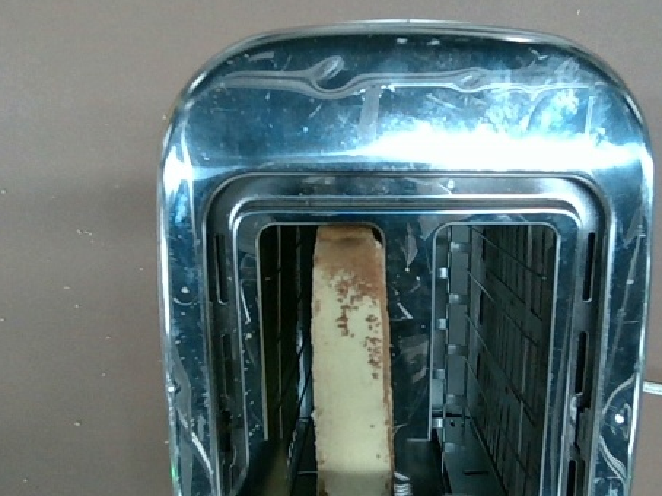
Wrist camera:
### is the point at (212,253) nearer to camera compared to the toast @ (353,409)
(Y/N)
N.

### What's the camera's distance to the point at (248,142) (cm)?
~16.0 cm.

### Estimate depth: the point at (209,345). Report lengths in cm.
~17.3 cm.

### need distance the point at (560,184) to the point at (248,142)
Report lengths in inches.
~3.5 in.

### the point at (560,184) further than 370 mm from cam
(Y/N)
N.

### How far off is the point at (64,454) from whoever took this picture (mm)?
~383 mm.

